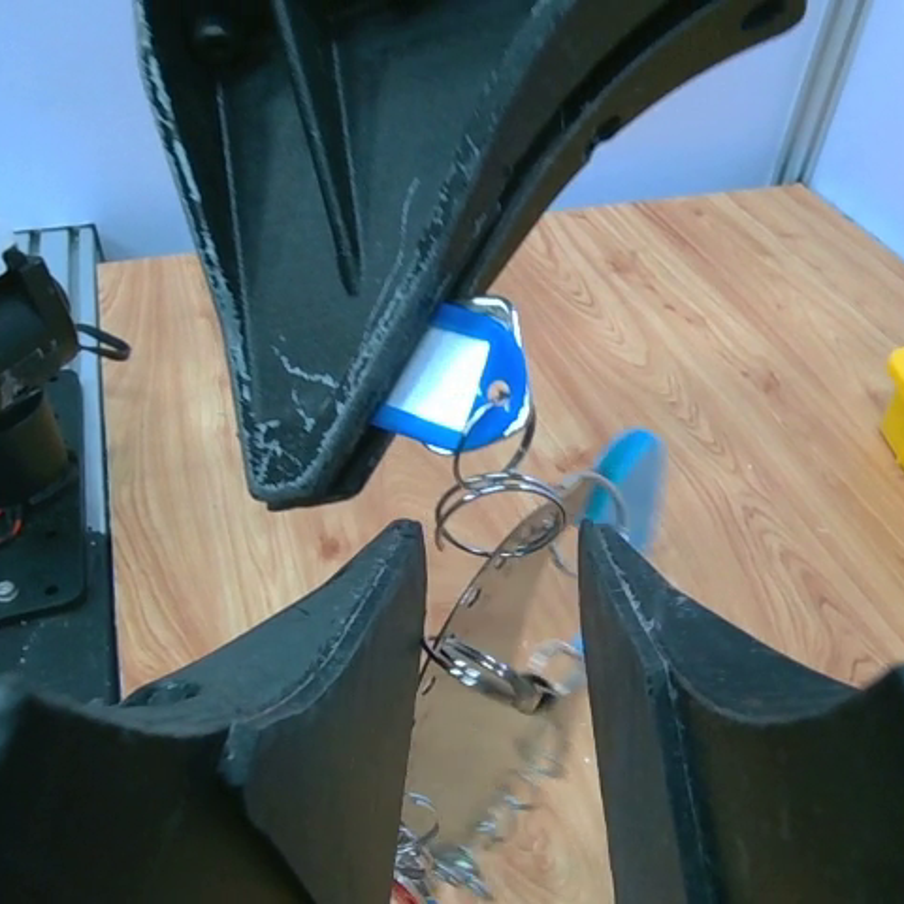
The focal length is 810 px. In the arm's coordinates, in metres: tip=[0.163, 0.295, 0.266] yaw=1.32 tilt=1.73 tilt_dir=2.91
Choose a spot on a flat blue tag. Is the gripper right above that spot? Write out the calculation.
Flat blue tag: at (460, 383)
Spot straight below the gripper: (477, 545)
Error right in the picture ≈ -0.005 m
Error up in the picture ≈ 0.001 m
Picture right, in the arm's axes = (cos(yaw), sin(yaw)) = (cos(1.32), sin(1.32)) = (0.248, 0.969)
Picture up, in the arm's axes = (-sin(yaw), cos(yaw)) = (-0.969, 0.248)
Move = error right · picture right + error up · picture up = -0.005 · (0.248, 0.969) + 0.001 · (-0.969, 0.248) = (-0.002, -0.005) m
Target = tip + move = (0.163, 0.295) + (-0.002, -0.005) = (0.161, 0.290) m
Length of the move = √((-0.002)² + (-0.005)²) = 0.005 m
Lined up (within 0.02 m)? 0.005 < 0.02, so yes
